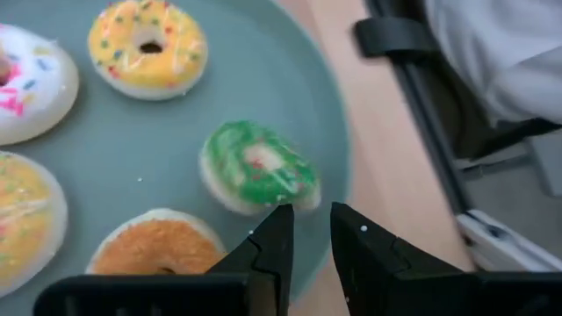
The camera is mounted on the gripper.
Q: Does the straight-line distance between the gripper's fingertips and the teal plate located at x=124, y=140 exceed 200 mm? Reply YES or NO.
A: NO.
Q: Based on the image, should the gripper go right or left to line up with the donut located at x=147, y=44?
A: Left.
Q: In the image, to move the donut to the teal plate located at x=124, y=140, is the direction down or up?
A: Down.
